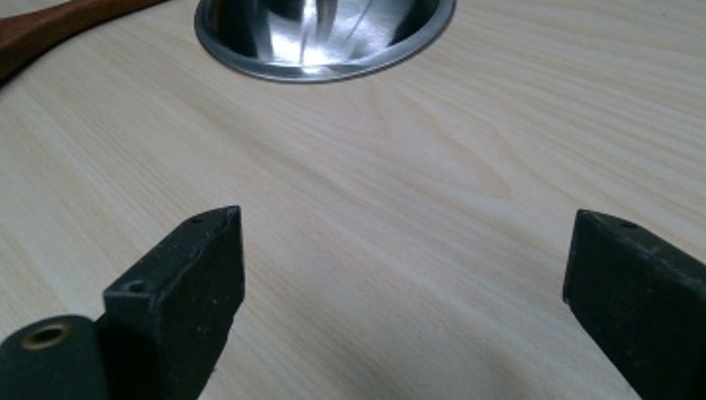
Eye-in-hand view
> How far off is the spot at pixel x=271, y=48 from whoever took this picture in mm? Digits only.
216
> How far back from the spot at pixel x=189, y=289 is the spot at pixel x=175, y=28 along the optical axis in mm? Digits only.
174
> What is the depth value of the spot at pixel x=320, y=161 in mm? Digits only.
175
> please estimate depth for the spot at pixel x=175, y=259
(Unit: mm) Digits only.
69
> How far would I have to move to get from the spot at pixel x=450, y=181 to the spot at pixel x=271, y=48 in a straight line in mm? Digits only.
117
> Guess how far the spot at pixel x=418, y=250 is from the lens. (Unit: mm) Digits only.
148
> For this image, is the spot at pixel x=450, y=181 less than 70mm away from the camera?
No
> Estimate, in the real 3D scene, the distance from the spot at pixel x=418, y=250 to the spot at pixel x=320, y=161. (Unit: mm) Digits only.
56
